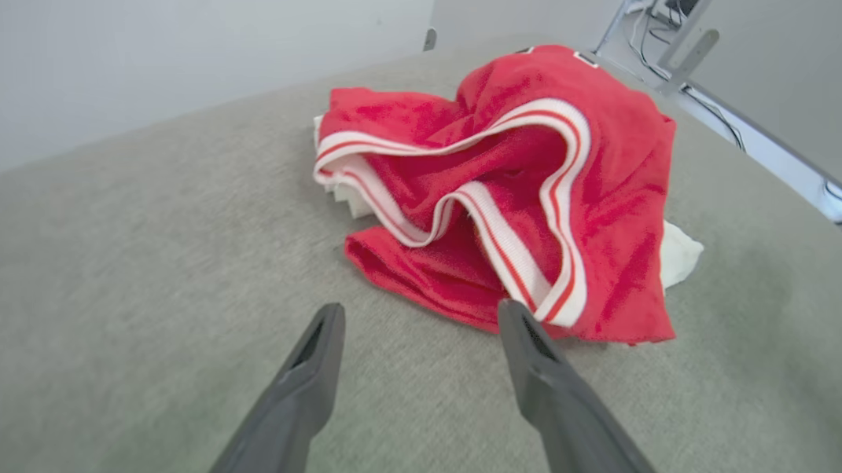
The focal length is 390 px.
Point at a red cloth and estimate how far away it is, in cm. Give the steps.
Pixel: (509, 177)
Endpoints: (361, 194), (666, 194)
Size in the image = 666 - 361 = 305 px
Actual size ≈ 15.5 cm
Distance from the camera = focal length × actual size / size in the image = 390 × 15.5 / 305 = 19.8 cm
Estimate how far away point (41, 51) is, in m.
0.257
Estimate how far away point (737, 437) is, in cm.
20.3
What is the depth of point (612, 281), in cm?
18.2
